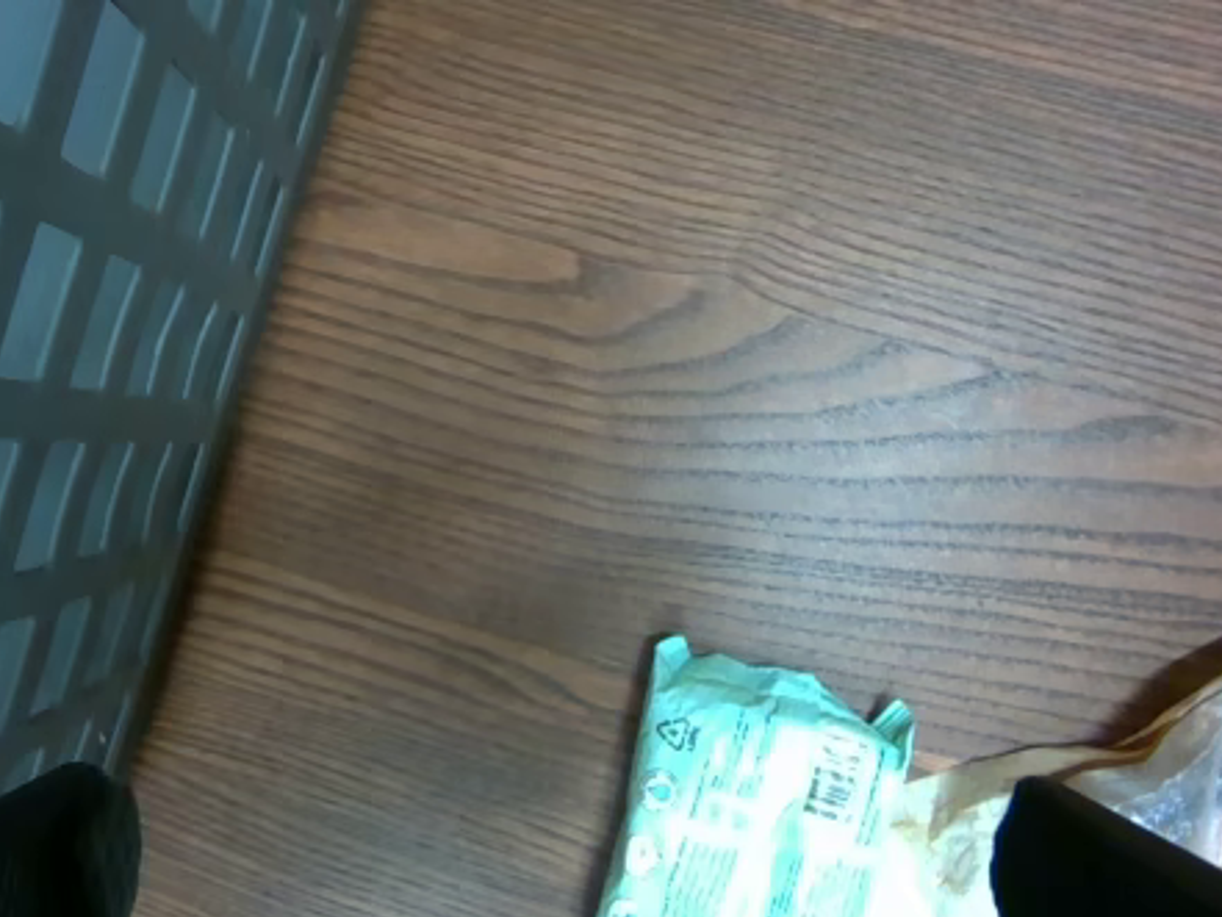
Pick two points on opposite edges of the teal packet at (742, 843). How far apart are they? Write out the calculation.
Actual size: about 7.1 cm
Edge pixels: (626, 815), (871, 875)
Size in pixels = sqrt((871 - 626)^2 + (875 - 815)^2) = 252 px
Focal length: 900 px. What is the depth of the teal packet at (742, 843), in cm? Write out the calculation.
Distance from the camera = focal length * actual size / size in pixels = 900 * 7.1 / 252 = 25.4 cm
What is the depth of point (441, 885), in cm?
28.9
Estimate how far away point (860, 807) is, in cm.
25.4
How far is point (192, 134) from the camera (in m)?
0.205
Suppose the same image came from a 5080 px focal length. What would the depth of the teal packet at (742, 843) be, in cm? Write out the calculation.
Distance from the camera = focal length * actual size / size in pixels = 5080 * 7.1 / 252 = 143.1 cm
